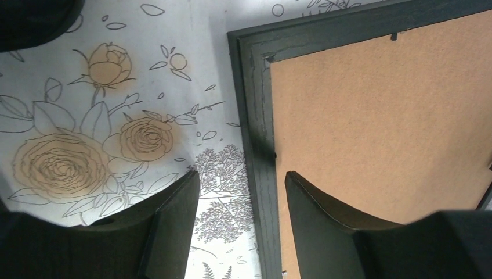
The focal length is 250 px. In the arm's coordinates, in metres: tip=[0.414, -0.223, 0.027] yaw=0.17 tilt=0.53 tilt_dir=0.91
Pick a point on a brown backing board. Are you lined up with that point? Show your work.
Brown backing board: pixel (383, 101)
Where the gripper would land: (235, 162)
Gap right in the image ~ 0.112 m
Gap up in the image ~ 0.027 m
Image right, in the arm's axes = (cos(yaw), sin(yaw)) = (cos(0.17), sin(0.17)) = (0.986, 0.169)
Image up, in the arm's axes = (-sin(yaw), cos(yaw)) = (-0.169, 0.986)
Move = gap right * image right + gap up * image up = 0.112 * (0.986, 0.169) + 0.027 * (-0.169, 0.986) = (0.106, 0.046) m
New position = tip + move = (0.414, -0.223) + (0.106, 0.046) = (0.520, -0.177) m
Length of the move = sqrt(0.106**2 + 0.046**2) = 0.116 m
Lined up (within 0.02 m)? 0.116 >= 0.02, so no
